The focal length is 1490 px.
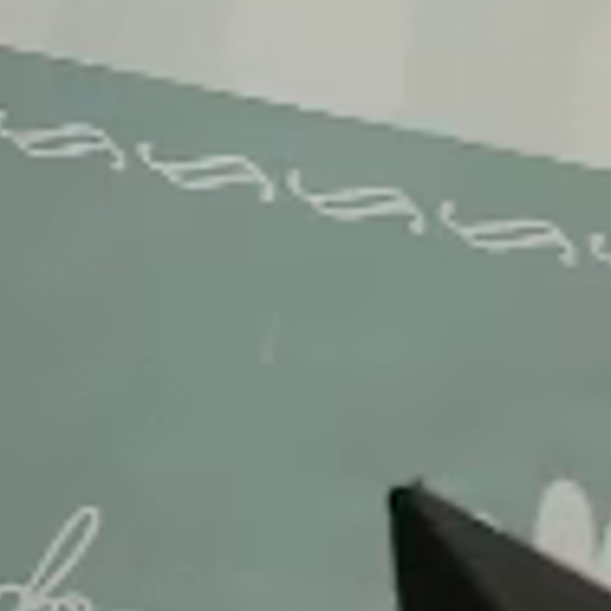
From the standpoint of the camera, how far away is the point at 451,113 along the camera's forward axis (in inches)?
13.61

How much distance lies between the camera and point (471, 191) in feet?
1.151

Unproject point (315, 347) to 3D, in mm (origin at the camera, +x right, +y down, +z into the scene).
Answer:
(2, 10, 359)

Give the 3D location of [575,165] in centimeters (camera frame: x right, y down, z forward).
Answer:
(6.1, -3.2, 35.0)

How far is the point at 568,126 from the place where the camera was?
0.348m

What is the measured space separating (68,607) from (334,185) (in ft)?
0.413

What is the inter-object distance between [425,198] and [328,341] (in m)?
0.041

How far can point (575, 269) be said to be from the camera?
356 mm

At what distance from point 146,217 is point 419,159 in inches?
2.54

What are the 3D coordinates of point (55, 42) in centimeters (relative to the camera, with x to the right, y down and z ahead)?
(-5.7, -6.1, 33.7)

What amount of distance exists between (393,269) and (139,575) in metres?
0.099

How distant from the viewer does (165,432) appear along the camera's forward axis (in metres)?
0.363

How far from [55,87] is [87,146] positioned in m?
0.016

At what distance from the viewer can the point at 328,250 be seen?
353 millimetres

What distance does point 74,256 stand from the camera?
13.80 inches

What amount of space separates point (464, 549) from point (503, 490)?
196 millimetres

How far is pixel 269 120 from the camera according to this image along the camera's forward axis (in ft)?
1.130

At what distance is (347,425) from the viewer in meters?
0.364
